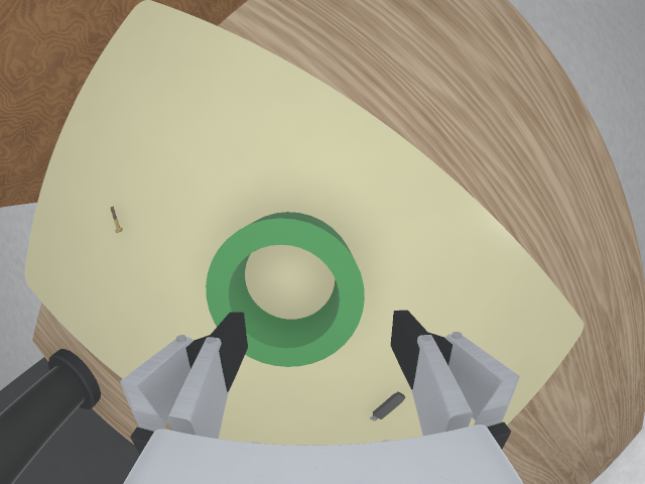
- Between the plug at (388, 406) and the bolt at (116, 221), which is nearer the lens?
- The bolt.
- Give me the depth of pixel (404, 149). Use inches.
- Around 8.5 inches.
- Taking depth into account, what's the distance between the plug at (388, 406) and the bolt at (116, 221)? Use inches.
- Around 12.8 inches.
